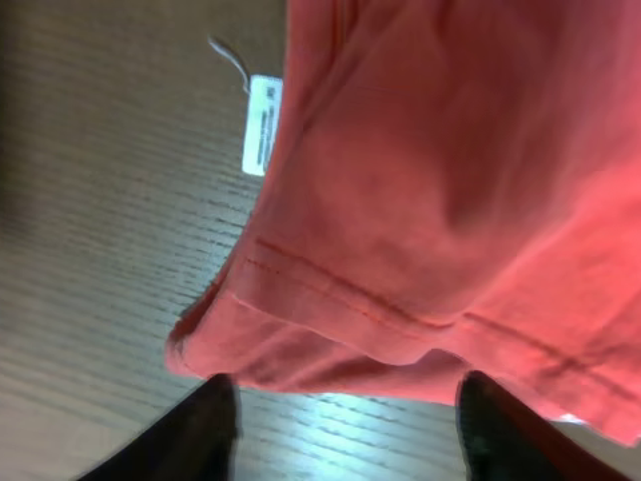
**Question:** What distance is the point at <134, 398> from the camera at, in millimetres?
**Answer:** 182mm

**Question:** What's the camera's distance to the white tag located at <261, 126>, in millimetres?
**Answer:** 145mm

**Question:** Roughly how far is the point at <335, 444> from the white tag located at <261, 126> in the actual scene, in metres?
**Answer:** 0.133m

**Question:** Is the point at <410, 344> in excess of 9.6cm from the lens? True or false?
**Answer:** True

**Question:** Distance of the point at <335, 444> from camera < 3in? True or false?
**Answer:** False

